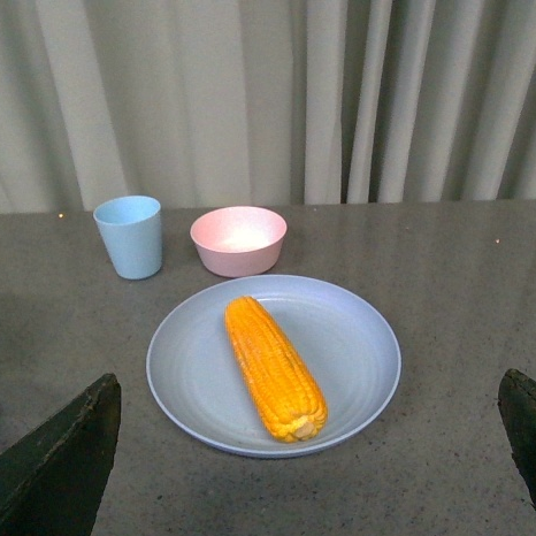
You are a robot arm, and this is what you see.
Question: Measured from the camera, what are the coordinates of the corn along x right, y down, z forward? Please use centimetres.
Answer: (1.2, 8.6, 34.5)

